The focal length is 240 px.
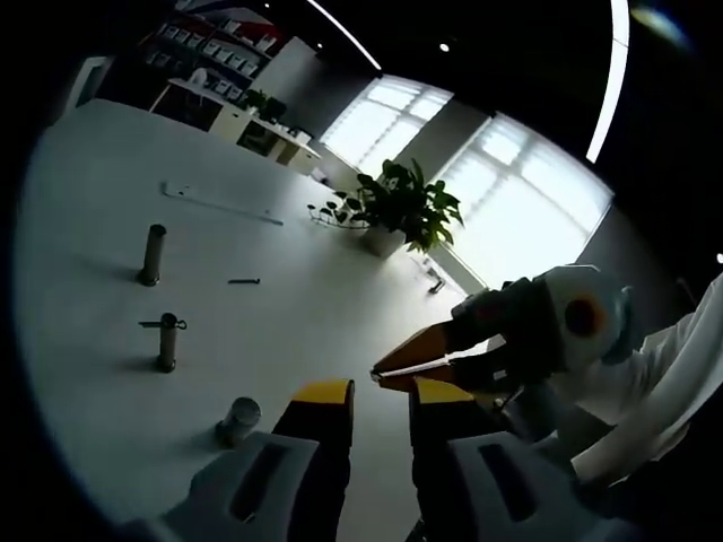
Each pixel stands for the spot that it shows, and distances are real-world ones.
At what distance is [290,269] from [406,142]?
10.395 feet

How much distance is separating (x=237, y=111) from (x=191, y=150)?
2.33 meters

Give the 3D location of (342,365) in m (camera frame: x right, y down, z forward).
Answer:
(-0.046, 0.122, 0.308)

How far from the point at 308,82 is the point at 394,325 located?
234.85 inches

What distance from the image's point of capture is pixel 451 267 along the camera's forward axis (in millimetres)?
2390

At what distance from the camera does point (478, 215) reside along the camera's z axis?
2.32 metres

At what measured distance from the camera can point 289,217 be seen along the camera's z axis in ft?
1.90

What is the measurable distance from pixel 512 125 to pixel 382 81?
8.643 ft

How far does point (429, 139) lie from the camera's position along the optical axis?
2.62 meters

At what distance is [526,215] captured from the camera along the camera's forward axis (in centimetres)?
204.8

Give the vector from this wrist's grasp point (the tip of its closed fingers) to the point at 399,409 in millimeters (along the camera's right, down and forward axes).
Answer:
(29, 134, 190)

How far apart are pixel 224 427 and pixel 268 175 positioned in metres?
0.80

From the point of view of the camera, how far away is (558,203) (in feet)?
6.13

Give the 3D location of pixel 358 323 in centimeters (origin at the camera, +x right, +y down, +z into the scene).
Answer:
(-3.2, 8.6, 42.3)

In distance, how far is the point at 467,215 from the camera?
238.7 centimetres

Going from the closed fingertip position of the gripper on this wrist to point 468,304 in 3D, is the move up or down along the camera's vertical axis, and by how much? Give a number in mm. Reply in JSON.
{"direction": "up", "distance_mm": 39}

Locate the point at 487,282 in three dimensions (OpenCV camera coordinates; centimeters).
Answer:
(110.6, 7.5, 221.3)

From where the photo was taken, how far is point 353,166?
3269 mm

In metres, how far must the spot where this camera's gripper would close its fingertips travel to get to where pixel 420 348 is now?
0.04

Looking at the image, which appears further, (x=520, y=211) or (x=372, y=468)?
(x=520, y=211)

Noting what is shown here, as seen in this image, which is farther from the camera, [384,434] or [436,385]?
[384,434]

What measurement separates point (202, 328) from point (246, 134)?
4.43 metres

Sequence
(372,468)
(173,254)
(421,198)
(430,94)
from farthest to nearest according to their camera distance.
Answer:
(430,94) → (421,198) → (173,254) → (372,468)

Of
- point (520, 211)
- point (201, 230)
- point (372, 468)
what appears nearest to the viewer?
point (372, 468)

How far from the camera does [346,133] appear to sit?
3552mm

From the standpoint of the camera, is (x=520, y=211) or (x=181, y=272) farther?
(x=520, y=211)

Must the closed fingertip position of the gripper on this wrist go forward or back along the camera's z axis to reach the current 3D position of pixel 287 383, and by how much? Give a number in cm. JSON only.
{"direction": "forward", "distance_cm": 10.8}
